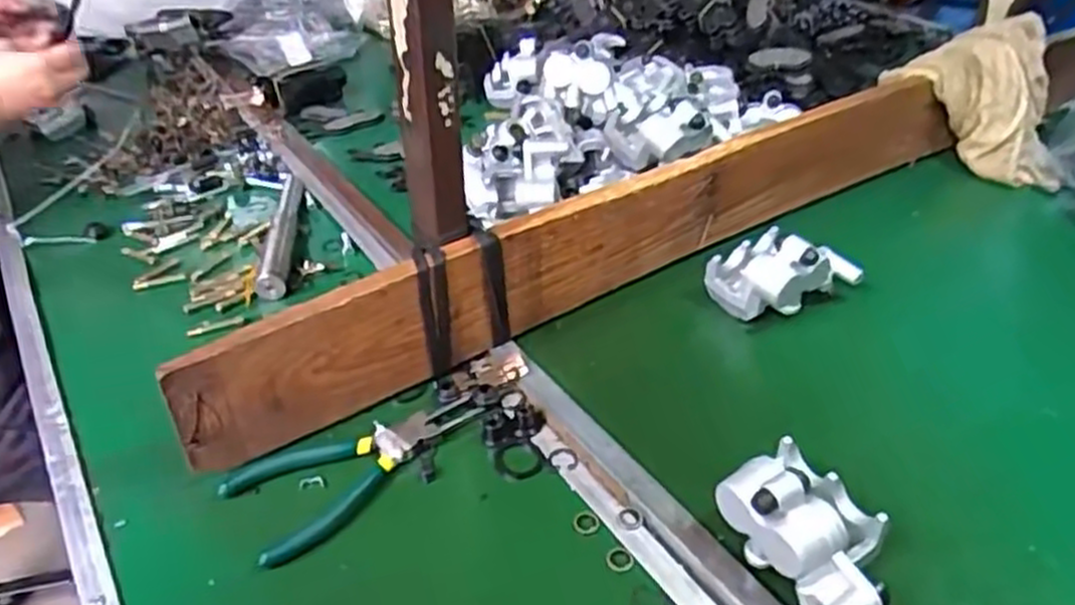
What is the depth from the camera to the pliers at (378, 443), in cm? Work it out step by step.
Opposite edges: (219, 495), (486, 408)
Real size across the line of sight ~ 17.8 cm
Size in the image = sqrt((486 - 219)**2 + (495 - 408)**2) = 281 px
Focal length ~ 800 px
Depth = focal length * real size / size in the image = 800 * 17.8 / 281 = 50.7 cm
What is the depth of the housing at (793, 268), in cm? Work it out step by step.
Opposite edges: (719, 306), (835, 251)
Real size across the line of sight ~ 10.1 cm
Size in the image = sqrt((835 - 719)**2 + (306 - 251)**2) = 128 px
Depth = focal length * real size / size in the image = 800 * 10.1 / 128 = 63.1 cm
